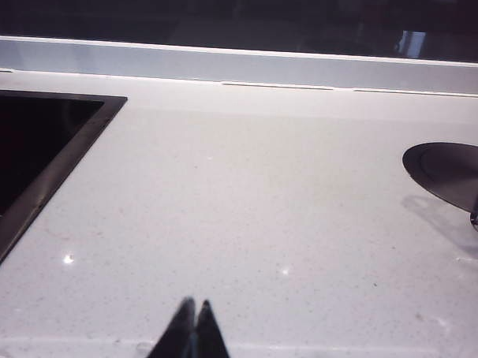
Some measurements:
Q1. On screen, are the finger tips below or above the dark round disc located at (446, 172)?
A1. below

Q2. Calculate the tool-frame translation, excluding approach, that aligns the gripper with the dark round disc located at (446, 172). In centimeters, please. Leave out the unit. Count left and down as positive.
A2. (-23.2, 10.7)

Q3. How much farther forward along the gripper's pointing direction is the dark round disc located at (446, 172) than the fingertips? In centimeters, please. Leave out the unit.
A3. 26.8

